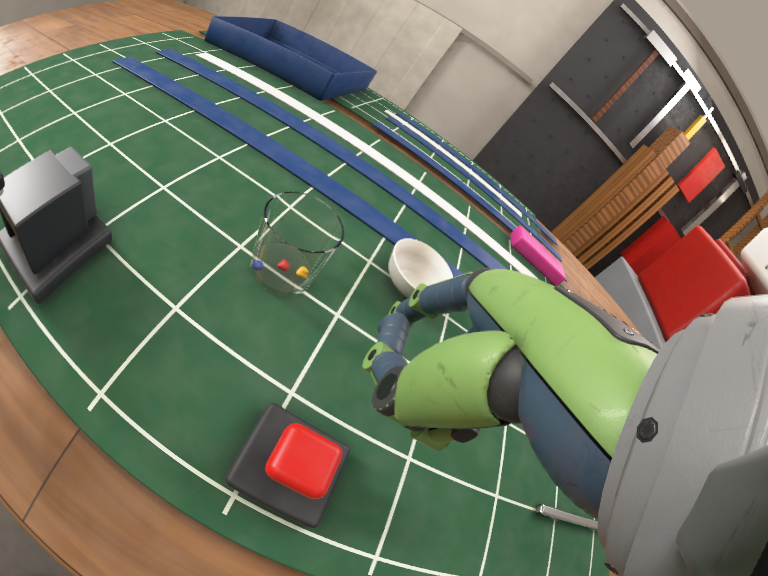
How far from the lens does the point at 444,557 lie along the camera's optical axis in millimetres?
262

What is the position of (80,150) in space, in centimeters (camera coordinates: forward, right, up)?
(29.0, -45.5, 20.6)

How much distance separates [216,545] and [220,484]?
60 mm

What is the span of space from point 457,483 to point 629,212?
2582 millimetres

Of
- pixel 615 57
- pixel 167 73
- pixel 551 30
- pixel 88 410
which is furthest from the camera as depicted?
pixel 551 30

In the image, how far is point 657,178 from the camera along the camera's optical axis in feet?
5.473

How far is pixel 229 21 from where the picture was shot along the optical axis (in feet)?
2.312

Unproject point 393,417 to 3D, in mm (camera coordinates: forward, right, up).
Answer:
(116, 4, -50)

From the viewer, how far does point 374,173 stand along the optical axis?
2.097ft

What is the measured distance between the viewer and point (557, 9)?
146.1cm

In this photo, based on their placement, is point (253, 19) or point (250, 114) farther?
point (253, 19)

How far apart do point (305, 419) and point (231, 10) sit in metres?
3.549

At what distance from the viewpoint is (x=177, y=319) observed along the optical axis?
10.89 inches

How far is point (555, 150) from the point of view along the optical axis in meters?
2.078

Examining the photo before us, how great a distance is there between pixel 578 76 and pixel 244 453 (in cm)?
268.7

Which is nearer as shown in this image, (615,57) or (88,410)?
(88,410)

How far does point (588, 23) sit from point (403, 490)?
2.889 meters

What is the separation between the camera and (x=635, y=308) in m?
1.573

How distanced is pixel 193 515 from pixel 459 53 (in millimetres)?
2769

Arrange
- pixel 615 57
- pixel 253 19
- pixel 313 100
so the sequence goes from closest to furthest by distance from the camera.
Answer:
pixel 313 100
pixel 253 19
pixel 615 57

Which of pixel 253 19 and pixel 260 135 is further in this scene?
pixel 253 19

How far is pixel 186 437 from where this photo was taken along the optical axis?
221 millimetres

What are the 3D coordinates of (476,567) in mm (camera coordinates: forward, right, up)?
(266, 111, -334)
